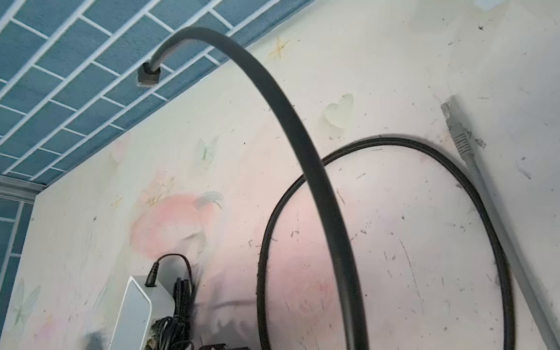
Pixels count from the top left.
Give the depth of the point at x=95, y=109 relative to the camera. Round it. 25 inches
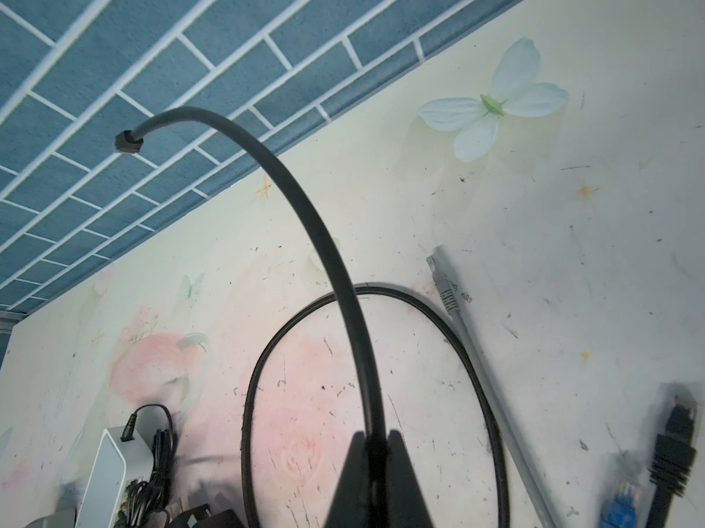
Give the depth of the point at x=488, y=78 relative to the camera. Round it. 10 inches
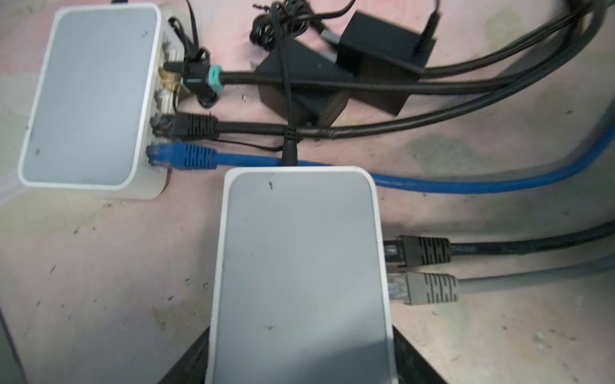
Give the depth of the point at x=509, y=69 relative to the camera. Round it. 6 inches
